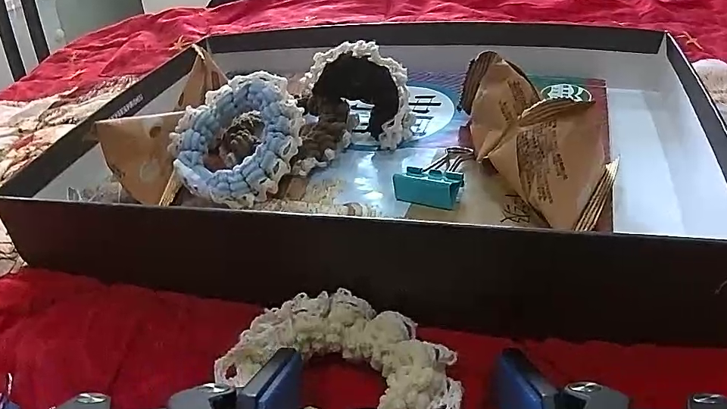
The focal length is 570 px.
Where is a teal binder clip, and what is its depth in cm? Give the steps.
Pixel: (433, 185)
Endpoints: (405, 168), (463, 180)
Span in pixels = sqrt((463 - 405)^2 + (180 - 168)^2) = 59 px
Physical span: about 2.5 cm
Depth = focal length * physical span / span in pixels = 570 * 2.5 / 59 = 24.2 cm
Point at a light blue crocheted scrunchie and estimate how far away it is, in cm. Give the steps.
Pixel: (260, 92)
Endpoints: (182, 181), (299, 107)
Span in pixels = sqrt((299 - 182)^2 + (181 - 107)^2) = 138 px
Physical span: about 6.3 cm
Depth = focal length * physical span / span in pixels = 570 * 6.3 / 138 = 26.0 cm
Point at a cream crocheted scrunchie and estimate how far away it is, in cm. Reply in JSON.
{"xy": [421, 404], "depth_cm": 14.6}
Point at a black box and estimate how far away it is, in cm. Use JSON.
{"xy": [686, 263], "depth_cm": 14.4}
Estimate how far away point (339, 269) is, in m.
0.178
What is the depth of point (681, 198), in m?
0.222
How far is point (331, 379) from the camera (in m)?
0.168
